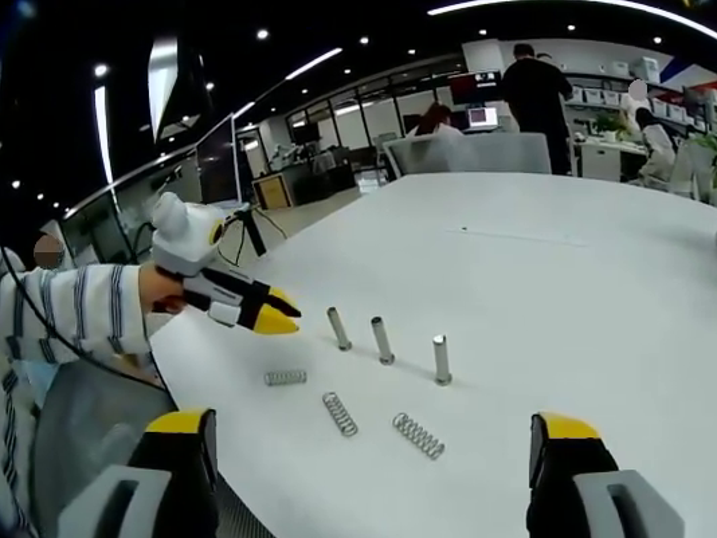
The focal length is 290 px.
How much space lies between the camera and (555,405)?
0.618 ft

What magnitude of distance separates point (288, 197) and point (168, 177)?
2792 millimetres

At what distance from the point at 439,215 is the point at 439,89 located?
18.188ft

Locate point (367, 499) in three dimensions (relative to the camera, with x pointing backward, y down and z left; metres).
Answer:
(-0.169, 0.179, -0.005)

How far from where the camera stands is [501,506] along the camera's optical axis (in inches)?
5.18

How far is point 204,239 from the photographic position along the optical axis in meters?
0.256

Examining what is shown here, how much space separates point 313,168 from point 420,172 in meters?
3.620

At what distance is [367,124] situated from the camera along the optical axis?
5.481 meters

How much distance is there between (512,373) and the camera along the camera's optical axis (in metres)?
0.238

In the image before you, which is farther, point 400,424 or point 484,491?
point 400,424

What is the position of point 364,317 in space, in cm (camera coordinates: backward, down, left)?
(-39.0, 6.7, -0.8)

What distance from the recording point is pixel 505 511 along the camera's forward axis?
12.7 cm

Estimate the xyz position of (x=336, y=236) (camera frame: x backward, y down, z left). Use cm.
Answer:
(-72.2, -8.2, 5.6)

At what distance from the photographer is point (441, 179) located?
1.061 m

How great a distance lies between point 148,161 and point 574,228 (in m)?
6.693

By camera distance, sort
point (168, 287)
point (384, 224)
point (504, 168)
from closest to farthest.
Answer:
point (168, 287)
point (384, 224)
point (504, 168)

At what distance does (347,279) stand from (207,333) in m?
0.280

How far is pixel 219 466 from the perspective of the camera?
0.217 metres

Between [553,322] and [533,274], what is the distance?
11.2 cm

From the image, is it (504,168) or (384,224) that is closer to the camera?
(384,224)

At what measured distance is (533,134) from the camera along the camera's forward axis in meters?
0.985

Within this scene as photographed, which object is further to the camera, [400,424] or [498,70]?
[498,70]

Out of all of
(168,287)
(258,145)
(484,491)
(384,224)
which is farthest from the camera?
(258,145)
